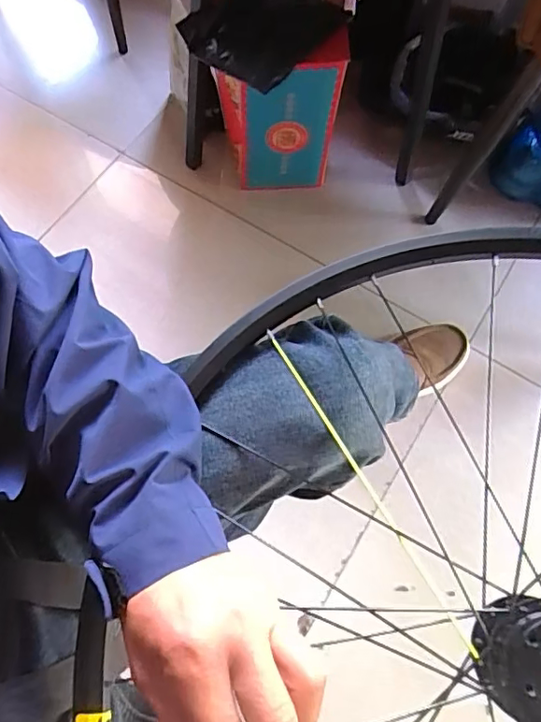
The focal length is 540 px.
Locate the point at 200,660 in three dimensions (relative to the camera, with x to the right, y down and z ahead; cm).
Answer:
(-3.6, 14.8, 27.7)

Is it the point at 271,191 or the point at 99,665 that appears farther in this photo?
the point at 271,191

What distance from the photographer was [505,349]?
100.7 cm

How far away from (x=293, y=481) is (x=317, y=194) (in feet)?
2.465

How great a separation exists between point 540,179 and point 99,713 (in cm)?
97.9

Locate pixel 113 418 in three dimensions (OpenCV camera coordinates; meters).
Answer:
(-0.103, 0.037, 0.346)

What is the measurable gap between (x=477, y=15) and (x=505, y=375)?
0.668m

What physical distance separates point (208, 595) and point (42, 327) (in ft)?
0.659

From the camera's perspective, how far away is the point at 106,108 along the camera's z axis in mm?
1189

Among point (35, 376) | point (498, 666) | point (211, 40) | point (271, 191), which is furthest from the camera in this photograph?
point (271, 191)

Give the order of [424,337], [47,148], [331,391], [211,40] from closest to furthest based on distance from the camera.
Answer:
[331,391] → [211,40] → [424,337] → [47,148]

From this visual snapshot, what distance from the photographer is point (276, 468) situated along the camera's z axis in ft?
1.321

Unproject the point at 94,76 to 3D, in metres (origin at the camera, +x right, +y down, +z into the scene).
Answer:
(-0.416, -0.674, 1.185)

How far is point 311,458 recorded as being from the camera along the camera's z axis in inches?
15.92

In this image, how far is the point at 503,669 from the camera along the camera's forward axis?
1.041 feet

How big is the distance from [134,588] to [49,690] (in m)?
0.137

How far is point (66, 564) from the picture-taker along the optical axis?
428 millimetres

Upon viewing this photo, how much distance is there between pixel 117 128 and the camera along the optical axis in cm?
118.2

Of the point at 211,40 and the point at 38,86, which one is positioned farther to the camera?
the point at 38,86

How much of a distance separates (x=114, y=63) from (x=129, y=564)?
47.65 inches

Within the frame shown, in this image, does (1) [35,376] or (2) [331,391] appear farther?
(2) [331,391]

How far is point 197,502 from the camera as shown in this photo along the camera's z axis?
354mm

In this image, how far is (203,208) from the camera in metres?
1.084
